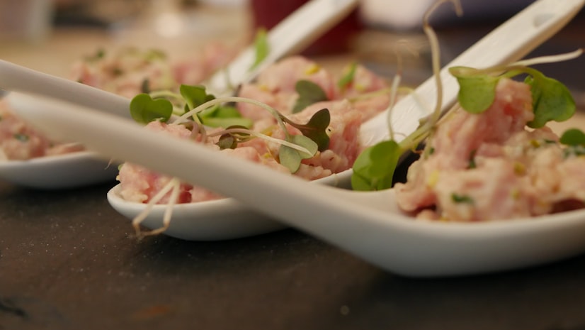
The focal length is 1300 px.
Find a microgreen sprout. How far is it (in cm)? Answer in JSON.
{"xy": [236, 123], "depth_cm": 34.8}
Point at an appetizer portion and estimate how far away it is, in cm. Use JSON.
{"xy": [264, 124], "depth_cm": 34.3}
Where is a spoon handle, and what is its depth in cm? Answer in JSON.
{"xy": [480, 58], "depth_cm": 31.8}
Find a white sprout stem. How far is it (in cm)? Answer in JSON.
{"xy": [437, 55], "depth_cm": 30.3}
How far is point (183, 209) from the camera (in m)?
0.293
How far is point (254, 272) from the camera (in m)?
0.282
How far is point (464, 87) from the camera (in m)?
0.286
